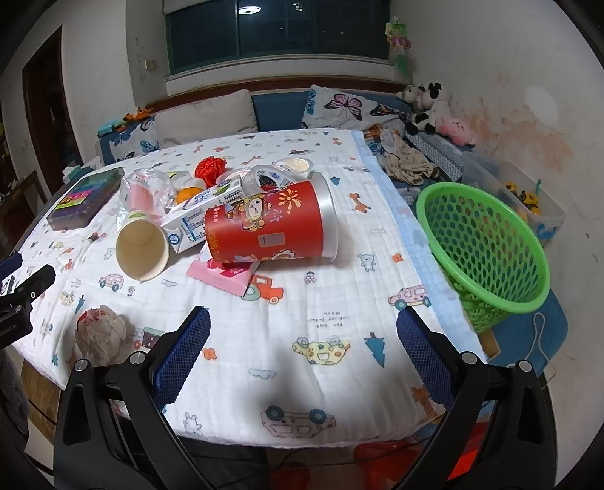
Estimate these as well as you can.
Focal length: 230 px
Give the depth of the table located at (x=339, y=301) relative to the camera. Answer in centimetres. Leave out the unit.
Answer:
21.8
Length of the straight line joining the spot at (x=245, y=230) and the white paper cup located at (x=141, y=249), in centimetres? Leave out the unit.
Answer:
15.0
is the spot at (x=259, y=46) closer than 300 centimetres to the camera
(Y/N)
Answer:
Y.
